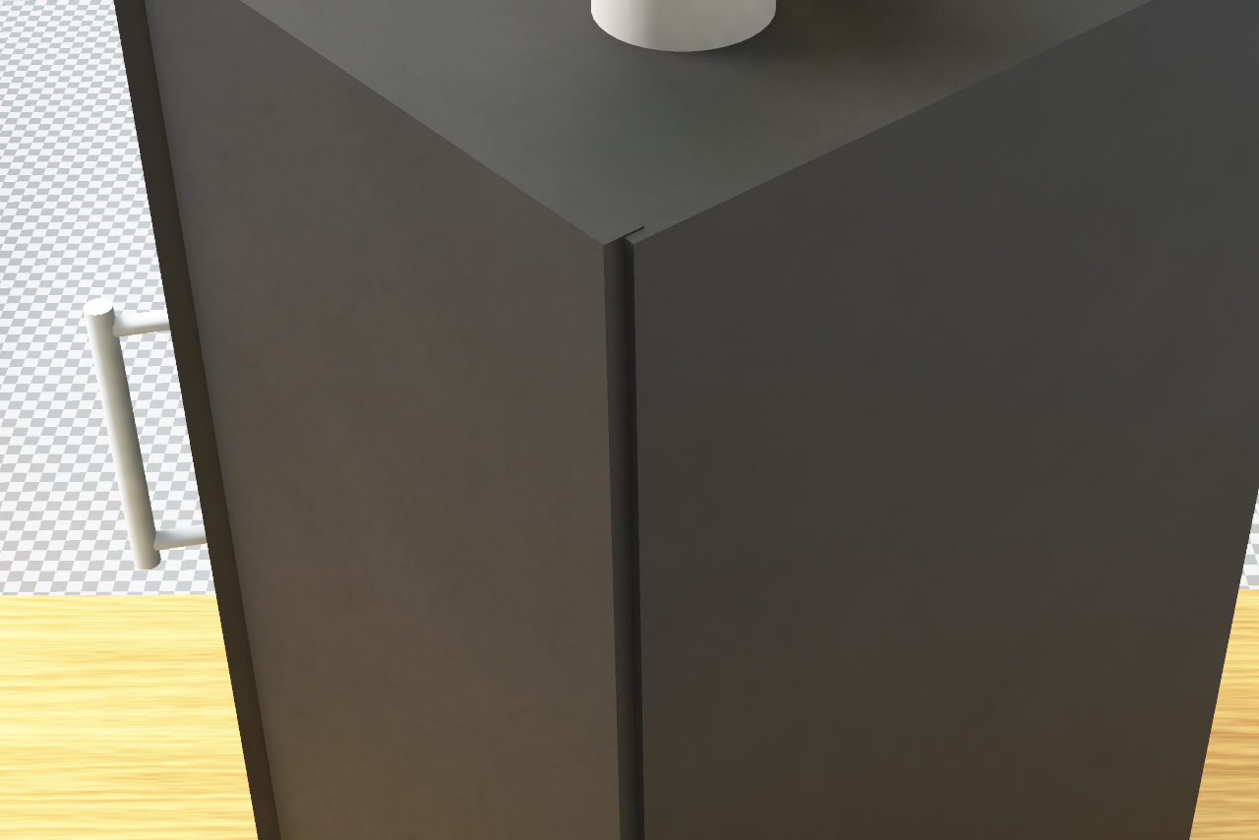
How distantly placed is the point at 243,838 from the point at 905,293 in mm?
590

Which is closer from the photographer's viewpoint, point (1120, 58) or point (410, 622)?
point (1120, 58)

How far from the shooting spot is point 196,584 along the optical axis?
2308mm

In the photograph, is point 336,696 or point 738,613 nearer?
point 738,613

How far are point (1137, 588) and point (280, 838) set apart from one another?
347 millimetres

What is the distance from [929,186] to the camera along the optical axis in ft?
1.921

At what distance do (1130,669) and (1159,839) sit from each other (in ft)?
0.392

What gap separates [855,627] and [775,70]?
17.1 centimetres

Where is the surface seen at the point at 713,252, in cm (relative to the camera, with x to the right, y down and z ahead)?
(2.0, -4.0, 54.2)

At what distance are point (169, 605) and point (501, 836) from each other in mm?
538

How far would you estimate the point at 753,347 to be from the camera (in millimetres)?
570

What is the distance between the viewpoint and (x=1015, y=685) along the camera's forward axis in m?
0.746

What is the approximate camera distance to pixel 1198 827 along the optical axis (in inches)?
42.40

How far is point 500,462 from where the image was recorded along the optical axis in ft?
1.994

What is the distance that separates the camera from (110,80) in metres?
3.112

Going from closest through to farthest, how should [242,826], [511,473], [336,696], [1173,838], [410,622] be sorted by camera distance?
[511,473] → [410,622] → [336,696] → [1173,838] → [242,826]

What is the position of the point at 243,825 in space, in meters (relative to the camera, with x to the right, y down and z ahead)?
(-0.182, 0.192, 1.088)

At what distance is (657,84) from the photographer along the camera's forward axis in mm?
579

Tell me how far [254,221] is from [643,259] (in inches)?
7.18

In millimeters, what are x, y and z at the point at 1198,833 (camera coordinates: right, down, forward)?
(265, 193, 1074)

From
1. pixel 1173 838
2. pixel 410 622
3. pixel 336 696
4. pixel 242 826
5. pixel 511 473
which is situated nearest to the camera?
pixel 511 473

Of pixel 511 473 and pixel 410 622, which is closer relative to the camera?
pixel 511 473

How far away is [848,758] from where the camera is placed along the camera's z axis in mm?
699
